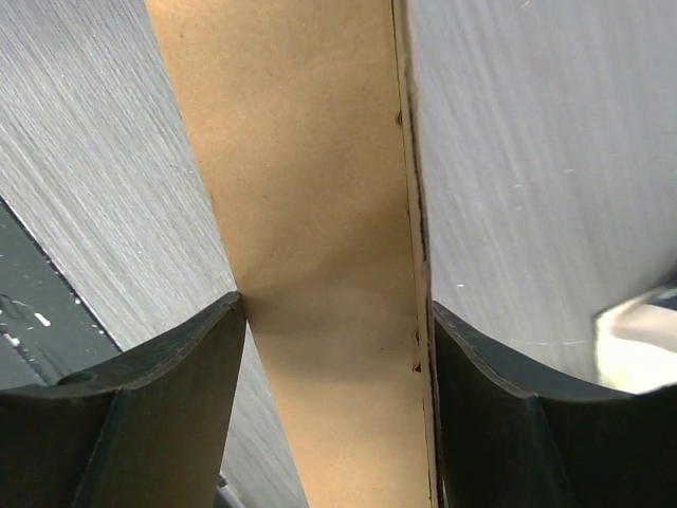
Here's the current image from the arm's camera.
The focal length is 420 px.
Given the paper box near [318, 211] and point [291, 366], the farther one from the lens is point [291, 366].
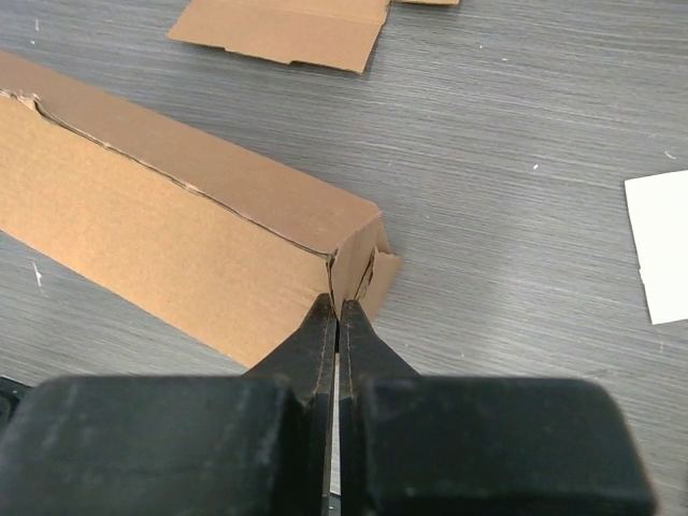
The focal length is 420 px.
Given the box near [161, 226] and point [416, 227], the farther one from the lens is point [416, 227].
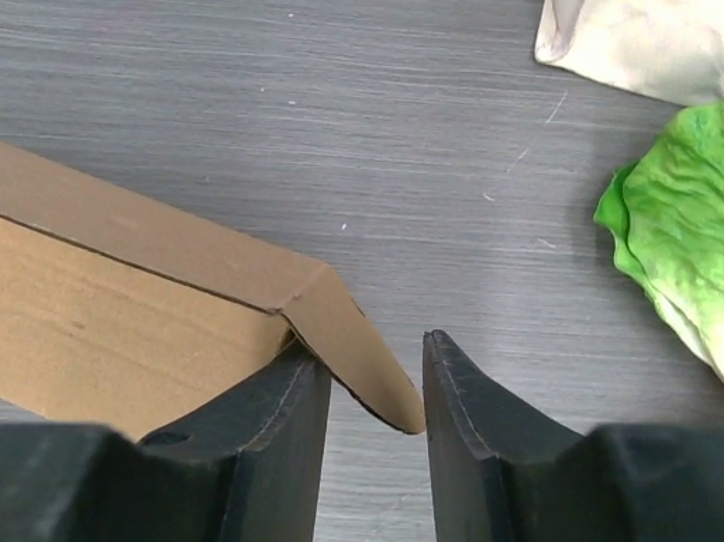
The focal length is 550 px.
Given point [490, 72] and point [468, 530], the farther one from the lens is point [490, 72].
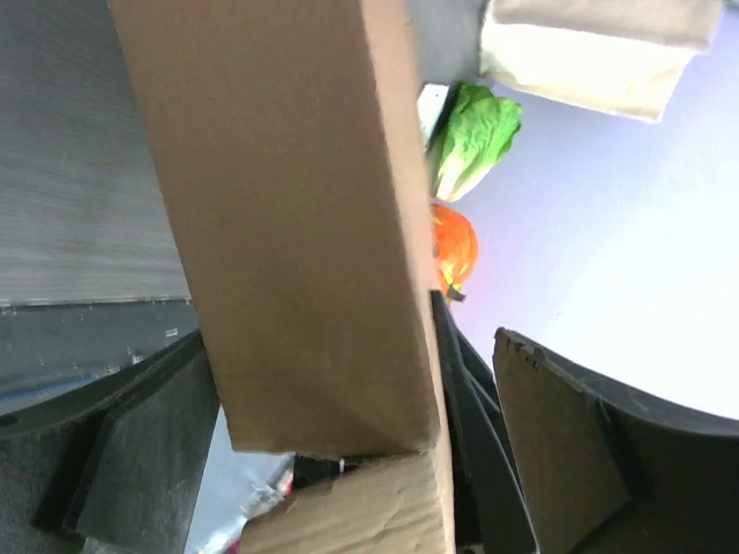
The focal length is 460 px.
Given point [99, 522] and the box panel near [301, 231], the farther one from the lens is the box panel near [301, 231].
